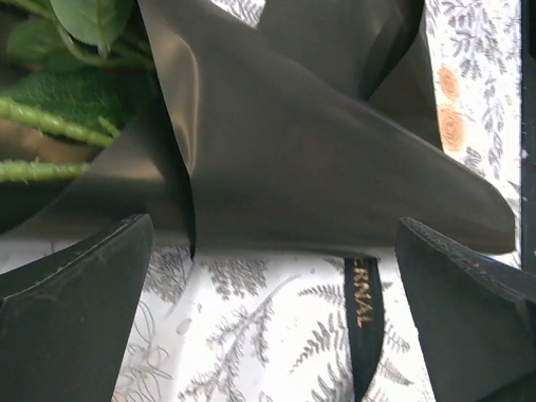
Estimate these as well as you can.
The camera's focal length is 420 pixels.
> At what distance from the camera does the paper near x=295, y=129 appear? Use inches. Return JSON.
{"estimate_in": 7.2}
> Left/right offset of the paper near x=295, y=129 with respect to the end effector? Use inches. Return JSON. Positive means left.
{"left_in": -0.4}
